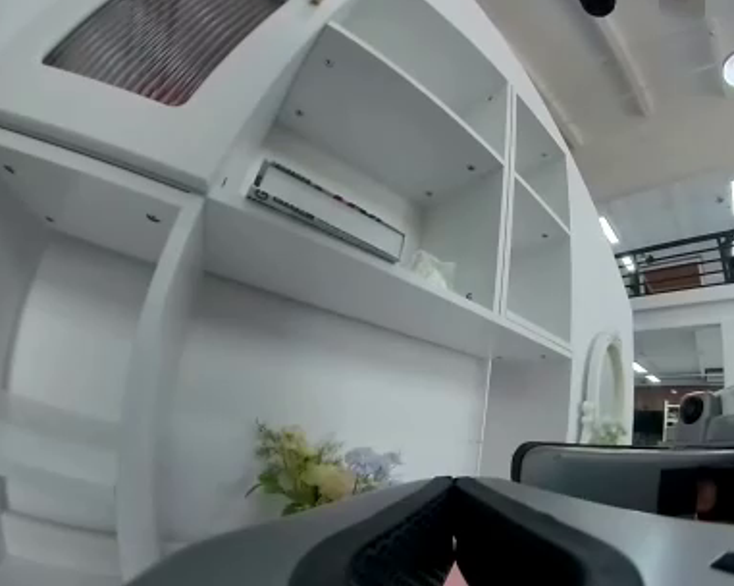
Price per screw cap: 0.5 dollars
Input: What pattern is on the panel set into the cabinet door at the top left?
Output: Narrow ridges or stripes
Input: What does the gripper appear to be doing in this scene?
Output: Working near a shelving unit
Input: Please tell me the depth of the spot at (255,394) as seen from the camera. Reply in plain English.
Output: It's 17.7 inches away.
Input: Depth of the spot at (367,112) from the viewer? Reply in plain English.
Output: It's roughly 19.4 inches from the lens.
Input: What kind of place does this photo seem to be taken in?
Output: It is indoors, in front of a white shelving unit in a large room with a high ceiling.
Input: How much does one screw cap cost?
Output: One screw cap costs 0.5 dollars.
